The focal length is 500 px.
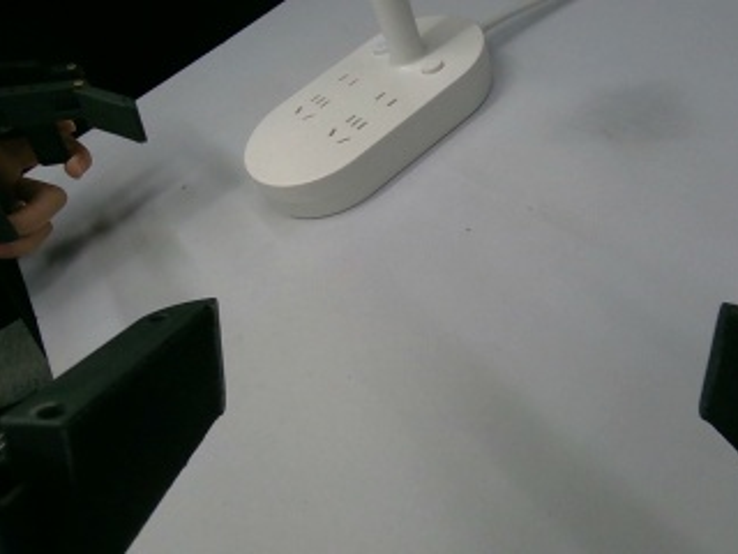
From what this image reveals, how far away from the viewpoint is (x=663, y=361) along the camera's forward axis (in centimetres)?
18.7

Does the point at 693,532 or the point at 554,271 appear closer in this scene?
the point at 693,532

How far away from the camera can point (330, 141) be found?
30.3 centimetres

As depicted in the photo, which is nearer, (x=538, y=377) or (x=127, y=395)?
(x=127, y=395)

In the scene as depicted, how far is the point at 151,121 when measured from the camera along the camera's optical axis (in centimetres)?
48.5

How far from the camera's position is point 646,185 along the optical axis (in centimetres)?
23.7

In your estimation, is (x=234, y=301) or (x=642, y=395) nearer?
(x=642, y=395)

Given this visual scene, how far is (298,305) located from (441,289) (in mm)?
81

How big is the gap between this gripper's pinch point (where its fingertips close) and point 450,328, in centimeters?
12.5

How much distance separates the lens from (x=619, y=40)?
12.18 inches

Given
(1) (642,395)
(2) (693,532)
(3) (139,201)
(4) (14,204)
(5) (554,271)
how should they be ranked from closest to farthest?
(2) (693,532)
(1) (642,395)
(5) (554,271)
(4) (14,204)
(3) (139,201)

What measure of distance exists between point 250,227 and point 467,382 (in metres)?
0.19

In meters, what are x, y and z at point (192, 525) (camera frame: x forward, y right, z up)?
(0.225, -0.077, -0.109)

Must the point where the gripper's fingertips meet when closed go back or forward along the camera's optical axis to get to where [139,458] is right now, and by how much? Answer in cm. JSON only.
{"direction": "back", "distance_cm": 4.1}

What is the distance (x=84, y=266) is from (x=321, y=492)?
0.880 ft

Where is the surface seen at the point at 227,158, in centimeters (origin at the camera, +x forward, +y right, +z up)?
(39.5, -10.8, 9.1)

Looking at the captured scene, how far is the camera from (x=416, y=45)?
315mm

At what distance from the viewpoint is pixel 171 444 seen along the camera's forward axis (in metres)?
0.08

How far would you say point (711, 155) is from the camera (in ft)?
0.76

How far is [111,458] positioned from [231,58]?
0.51m

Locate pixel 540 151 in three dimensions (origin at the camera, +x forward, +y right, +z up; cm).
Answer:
(27.8, 9.8, 7.2)

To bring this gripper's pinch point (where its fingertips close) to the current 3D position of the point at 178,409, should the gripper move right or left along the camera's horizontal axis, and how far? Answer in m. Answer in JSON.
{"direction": "left", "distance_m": 0.047}

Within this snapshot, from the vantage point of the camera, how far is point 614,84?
0.943ft

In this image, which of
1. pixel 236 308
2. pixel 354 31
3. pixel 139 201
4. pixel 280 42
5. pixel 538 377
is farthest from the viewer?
pixel 280 42

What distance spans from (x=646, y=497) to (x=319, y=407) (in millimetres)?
139

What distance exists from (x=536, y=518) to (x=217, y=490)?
5.49 inches

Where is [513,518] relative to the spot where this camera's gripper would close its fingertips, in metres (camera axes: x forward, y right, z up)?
(0.066, 0.034, -0.081)
